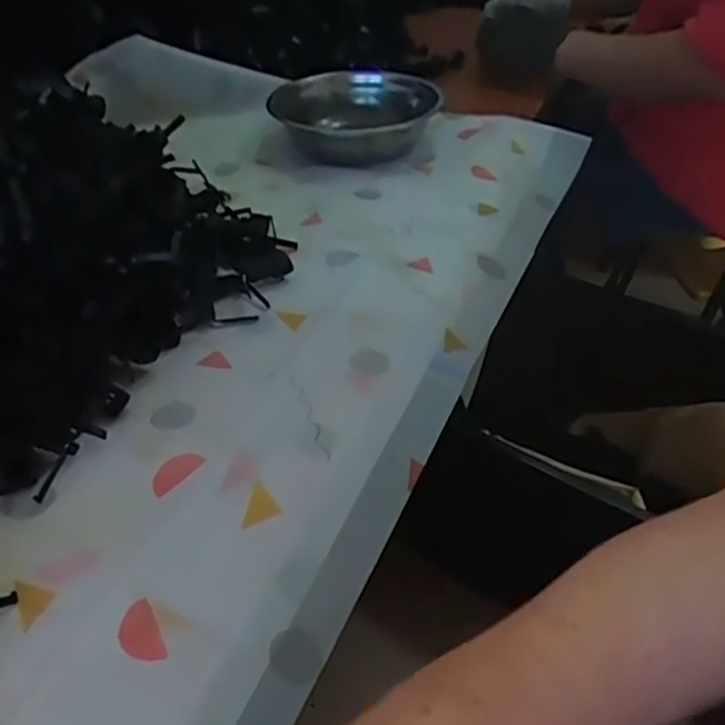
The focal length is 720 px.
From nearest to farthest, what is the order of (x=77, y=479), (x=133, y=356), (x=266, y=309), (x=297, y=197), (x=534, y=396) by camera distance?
(x=77, y=479)
(x=133, y=356)
(x=266, y=309)
(x=297, y=197)
(x=534, y=396)

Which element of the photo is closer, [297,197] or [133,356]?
[133,356]

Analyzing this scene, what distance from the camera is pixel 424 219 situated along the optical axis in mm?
719

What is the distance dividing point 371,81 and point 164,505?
0.658 meters

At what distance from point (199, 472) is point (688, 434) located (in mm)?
832

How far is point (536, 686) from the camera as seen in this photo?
26.5 centimetres

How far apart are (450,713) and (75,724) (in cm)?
20.4

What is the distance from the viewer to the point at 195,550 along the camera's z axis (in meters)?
0.419

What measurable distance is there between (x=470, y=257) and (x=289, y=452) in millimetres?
300

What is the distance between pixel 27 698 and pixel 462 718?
23.4 cm

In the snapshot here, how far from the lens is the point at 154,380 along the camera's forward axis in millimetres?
546

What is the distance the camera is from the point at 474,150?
32.77 inches

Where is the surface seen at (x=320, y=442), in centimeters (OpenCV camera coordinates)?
(-2.8, 5.4, 48.6)

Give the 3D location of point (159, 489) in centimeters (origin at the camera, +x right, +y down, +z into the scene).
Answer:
(-12.9, 8.1, 45.8)

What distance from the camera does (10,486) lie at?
1.513 ft

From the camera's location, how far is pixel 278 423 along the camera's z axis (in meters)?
0.508

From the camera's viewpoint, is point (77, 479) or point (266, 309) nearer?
point (77, 479)

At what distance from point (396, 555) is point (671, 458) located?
45.1cm

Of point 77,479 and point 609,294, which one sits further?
point 609,294

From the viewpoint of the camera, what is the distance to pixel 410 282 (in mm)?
635

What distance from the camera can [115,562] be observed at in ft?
1.360

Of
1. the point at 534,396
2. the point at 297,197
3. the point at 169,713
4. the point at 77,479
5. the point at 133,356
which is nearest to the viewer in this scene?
the point at 169,713

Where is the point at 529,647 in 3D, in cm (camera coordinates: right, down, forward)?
(6.2, 10.5, 26.4)
